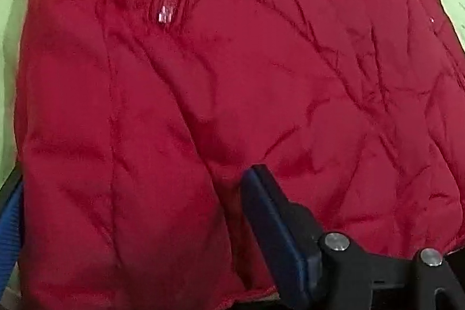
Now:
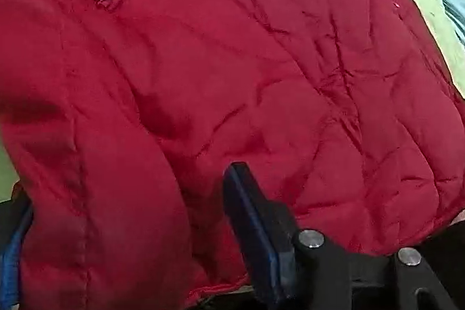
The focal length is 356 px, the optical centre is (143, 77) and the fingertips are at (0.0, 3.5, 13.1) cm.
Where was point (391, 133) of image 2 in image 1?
[423, 149]
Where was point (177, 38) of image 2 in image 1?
[233, 59]
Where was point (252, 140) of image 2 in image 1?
[299, 159]
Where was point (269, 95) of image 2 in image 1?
[318, 115]
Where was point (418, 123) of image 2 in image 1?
[448, 140]
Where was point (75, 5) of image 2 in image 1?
[138, 25]
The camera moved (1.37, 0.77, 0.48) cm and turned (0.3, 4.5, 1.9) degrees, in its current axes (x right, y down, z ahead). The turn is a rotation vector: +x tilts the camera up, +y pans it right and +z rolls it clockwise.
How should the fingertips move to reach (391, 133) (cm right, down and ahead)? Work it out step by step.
Match in image 1: (423, 149)
Lens distortion: too large to triangulate
Depth: about 20.4 cm
Right of the camera: about 17.5 cm
Down from the camera: about 3.9 cm
Offset = (right, down, depth) - fingertips = (17.5, 3.9, 20.4) - (0.0, 3.5, 13.1) = (17.5, 0.4, 7.3) cm
Is that point where the fingertips would close? no
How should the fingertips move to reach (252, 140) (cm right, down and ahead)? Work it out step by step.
Match in image 1: (299, 159)
Lens distortion: too large to triangulate
Depth: about 13.7 cm
Right of the camera: about 4.4 cm
Down from the camera: about 2.5 cm
Offset = (right, down, depth) - fingertips = (4.4, 2.5, 13.7) - (0.0, 3.5, 13.1) = (4.4, -1.0, 0.6) cm
Is that point where the fingertips would close? maybe
